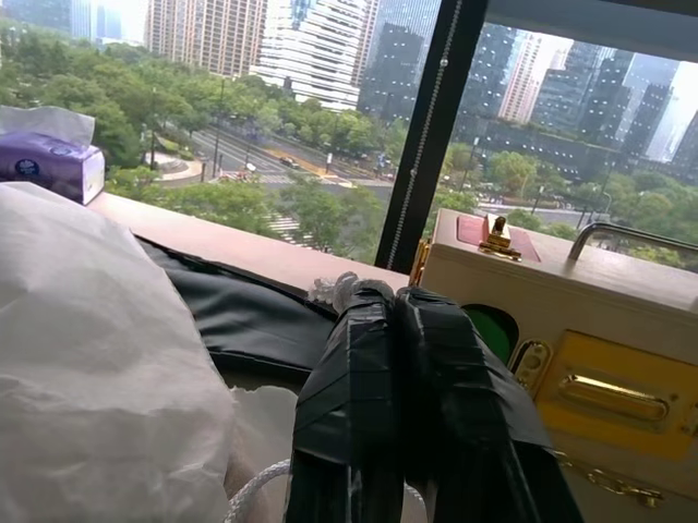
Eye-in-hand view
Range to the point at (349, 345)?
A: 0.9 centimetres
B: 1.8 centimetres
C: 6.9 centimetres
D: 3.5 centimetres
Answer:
C
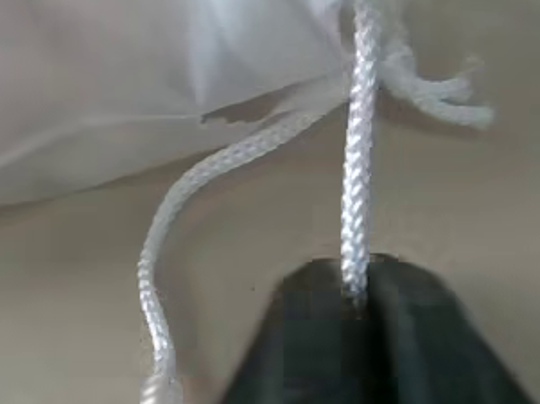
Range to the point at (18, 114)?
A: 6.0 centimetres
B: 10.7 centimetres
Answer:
B
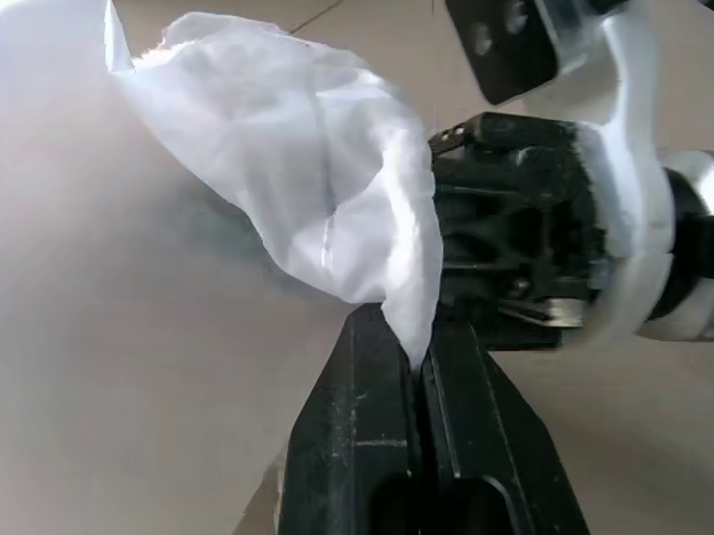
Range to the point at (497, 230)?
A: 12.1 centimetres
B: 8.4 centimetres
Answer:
A
